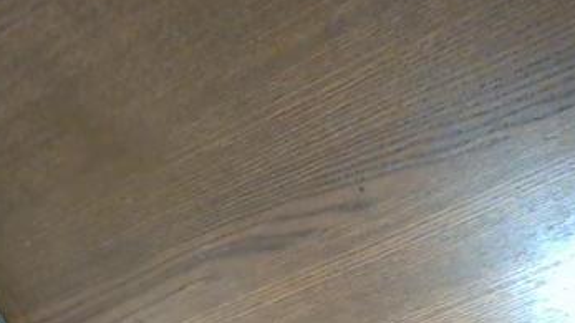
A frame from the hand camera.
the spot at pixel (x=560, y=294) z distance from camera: 294 millimetres
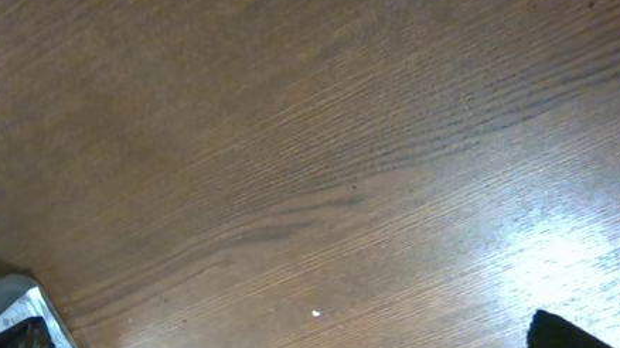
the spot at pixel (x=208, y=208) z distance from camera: 292 millimetres
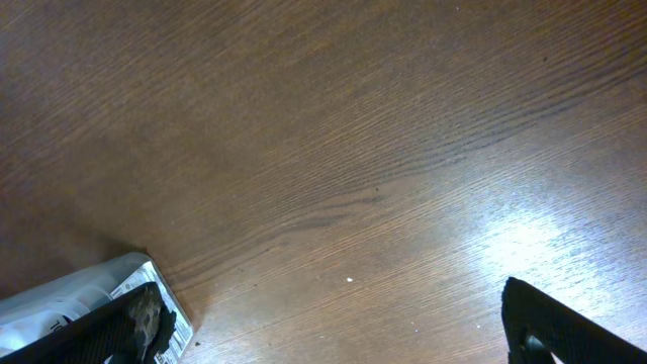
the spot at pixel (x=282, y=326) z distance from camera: 332 millimetres
